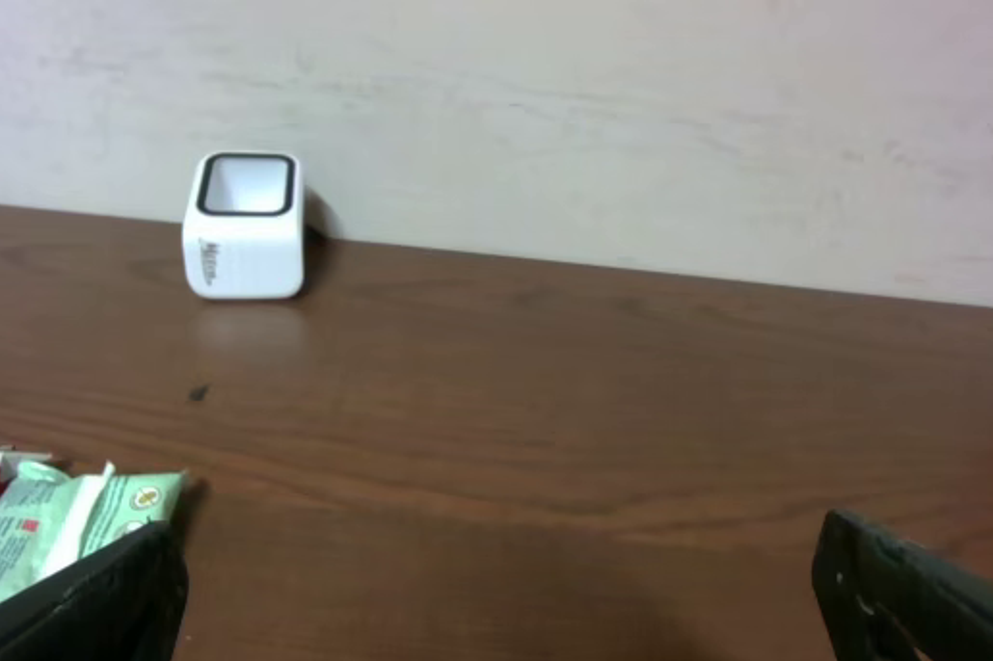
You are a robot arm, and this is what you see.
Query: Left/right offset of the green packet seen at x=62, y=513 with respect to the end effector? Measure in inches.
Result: 7.3 in to the left
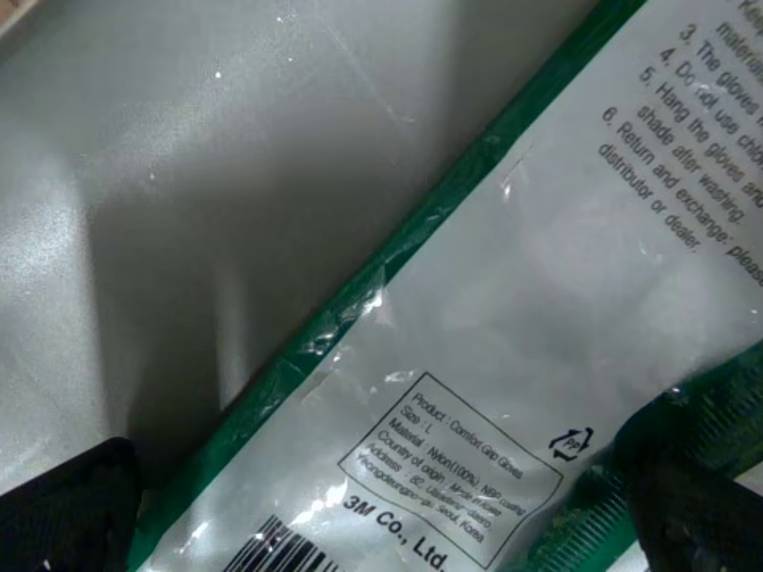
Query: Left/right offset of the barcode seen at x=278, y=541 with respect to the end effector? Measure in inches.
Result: 0.7 in to the left
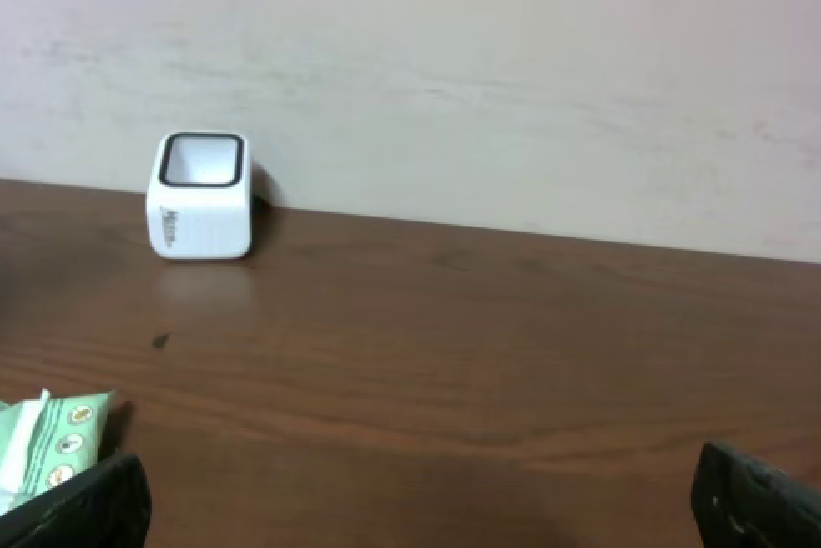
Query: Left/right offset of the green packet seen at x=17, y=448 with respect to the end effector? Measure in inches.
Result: 7.7 in to the left
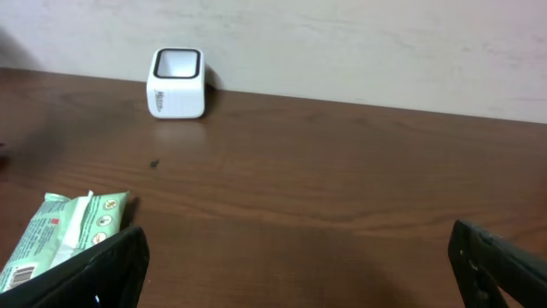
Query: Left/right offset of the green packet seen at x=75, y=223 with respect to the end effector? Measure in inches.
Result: 7.7 in to the left
